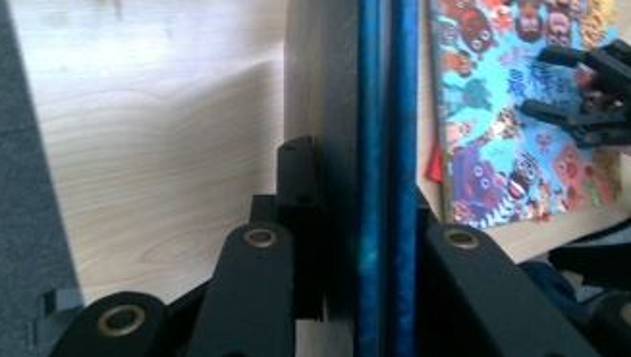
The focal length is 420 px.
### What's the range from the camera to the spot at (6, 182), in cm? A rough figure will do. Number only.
82

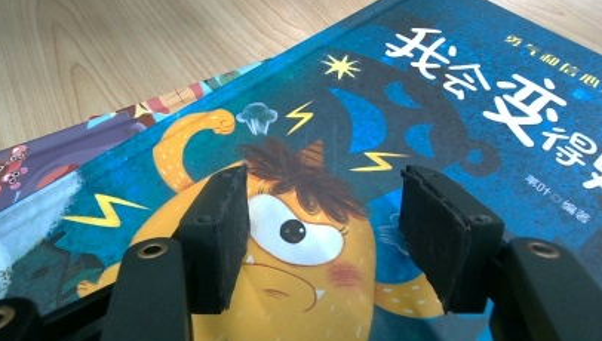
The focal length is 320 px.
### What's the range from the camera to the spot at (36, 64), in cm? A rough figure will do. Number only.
19

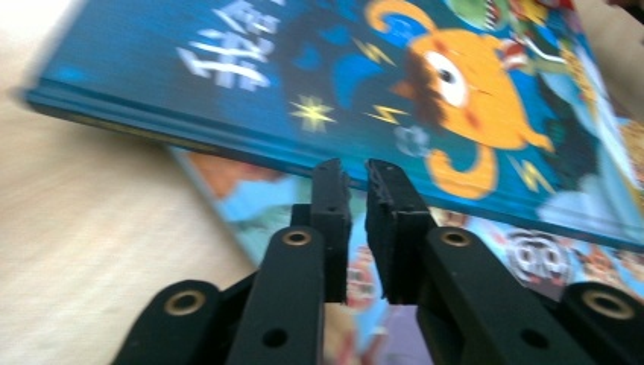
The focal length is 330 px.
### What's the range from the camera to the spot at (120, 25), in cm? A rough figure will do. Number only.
13

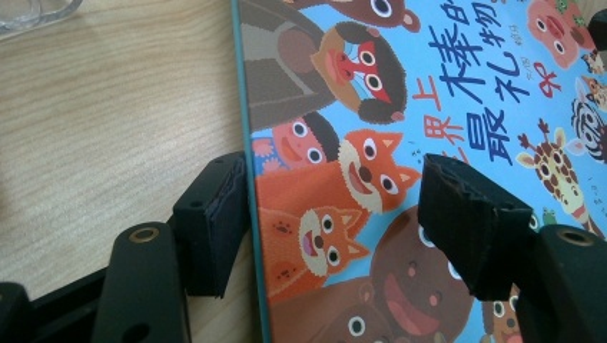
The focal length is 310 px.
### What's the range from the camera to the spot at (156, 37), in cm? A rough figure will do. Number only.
11

